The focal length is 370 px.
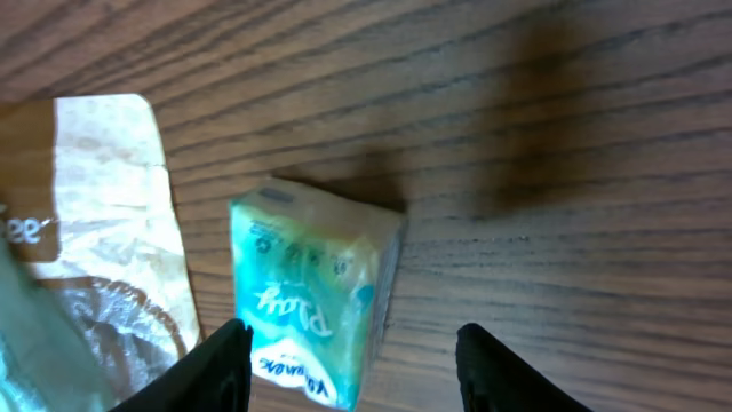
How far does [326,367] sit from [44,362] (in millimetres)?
132

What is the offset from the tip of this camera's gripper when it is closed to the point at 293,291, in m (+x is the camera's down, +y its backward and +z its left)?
(-0.011, -0.008, 0.019)

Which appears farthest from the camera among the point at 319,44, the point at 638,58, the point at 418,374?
the point at 418,374

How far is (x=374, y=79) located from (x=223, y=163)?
6.7 centimetres

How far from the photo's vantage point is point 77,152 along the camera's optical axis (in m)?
0.15

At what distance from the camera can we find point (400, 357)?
14.9cm

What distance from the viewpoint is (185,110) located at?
5.31 inches

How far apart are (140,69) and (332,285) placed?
10.8 cm

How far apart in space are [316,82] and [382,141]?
0.03 m

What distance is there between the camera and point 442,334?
138 mm

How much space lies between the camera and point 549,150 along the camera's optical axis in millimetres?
102

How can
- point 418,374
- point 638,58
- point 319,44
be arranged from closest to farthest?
point 638,58
point 319,44
point 418,374

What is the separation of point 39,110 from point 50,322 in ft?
0.29

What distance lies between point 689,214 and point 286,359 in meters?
0.12

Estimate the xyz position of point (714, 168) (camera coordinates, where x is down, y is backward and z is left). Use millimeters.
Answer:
(-9, -91, -87)

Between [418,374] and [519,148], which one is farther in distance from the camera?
[418,374]

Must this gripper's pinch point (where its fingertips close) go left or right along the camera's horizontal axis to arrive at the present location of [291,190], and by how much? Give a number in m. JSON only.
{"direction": "left", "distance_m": 0.024}

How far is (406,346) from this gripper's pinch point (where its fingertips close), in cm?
5.8

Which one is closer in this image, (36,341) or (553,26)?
(553,26)

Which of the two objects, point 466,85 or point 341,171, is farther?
point 341,171

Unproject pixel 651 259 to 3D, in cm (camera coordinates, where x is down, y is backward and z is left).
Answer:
(1.6, -10.4, -8.2)

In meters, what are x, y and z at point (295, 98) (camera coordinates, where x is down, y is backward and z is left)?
(-0.034, -0.119, 0.022)

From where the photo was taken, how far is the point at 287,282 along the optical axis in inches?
4.06

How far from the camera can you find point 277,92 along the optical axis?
121 mm

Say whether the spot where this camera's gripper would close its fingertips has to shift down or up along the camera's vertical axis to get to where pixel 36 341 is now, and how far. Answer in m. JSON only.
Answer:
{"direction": "down", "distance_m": 0.022}

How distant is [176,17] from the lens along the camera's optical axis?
0.12 m

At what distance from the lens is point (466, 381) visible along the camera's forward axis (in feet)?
0.29
